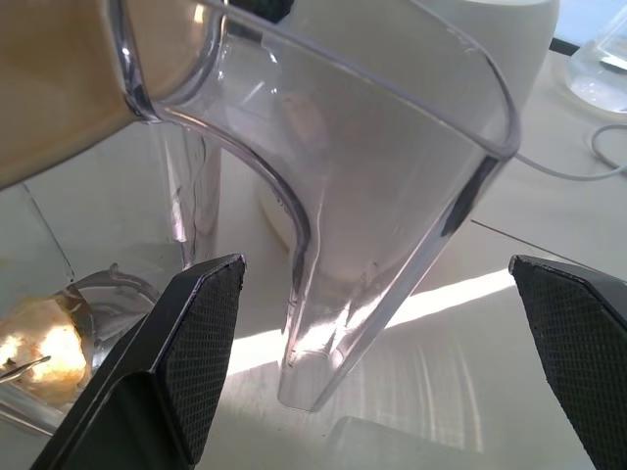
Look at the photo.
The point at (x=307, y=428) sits 169 millimeters from the camera.
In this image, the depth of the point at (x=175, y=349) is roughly 62 millimeters.
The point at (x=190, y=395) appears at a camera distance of 66 millimeters.
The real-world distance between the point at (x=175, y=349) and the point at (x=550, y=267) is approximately 79 millimeters.
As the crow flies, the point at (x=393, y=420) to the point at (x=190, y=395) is 142 millimeters.
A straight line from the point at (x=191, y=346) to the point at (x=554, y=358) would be 73 millimeters long.
